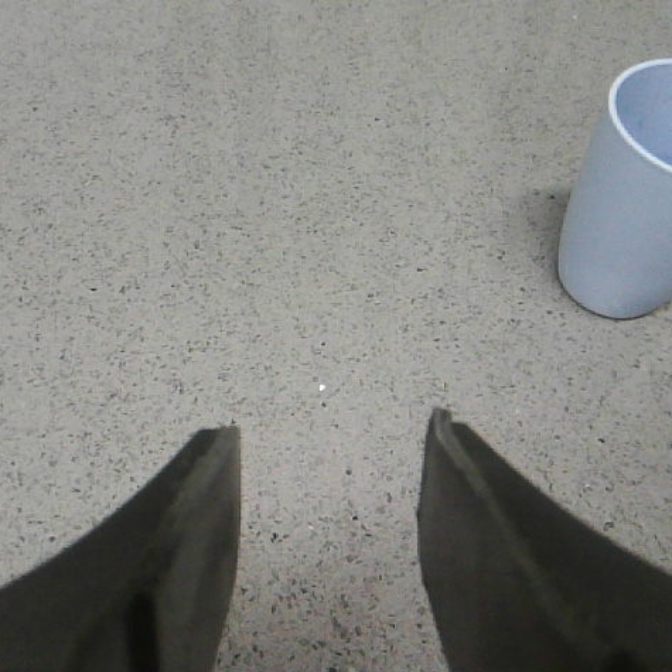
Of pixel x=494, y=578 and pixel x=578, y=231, pixel x=494, y=578 is higher.
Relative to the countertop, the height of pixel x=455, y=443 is 0.181m.
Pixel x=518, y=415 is 0.000m above the countertop.
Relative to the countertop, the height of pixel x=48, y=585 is 0.203m.
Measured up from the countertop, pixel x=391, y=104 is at 0.000m.
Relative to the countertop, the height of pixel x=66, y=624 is 0.208m.
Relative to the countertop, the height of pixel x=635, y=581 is 0.206m.
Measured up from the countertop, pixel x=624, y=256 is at 0.054m.
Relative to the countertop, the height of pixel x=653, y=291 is 0.034m.
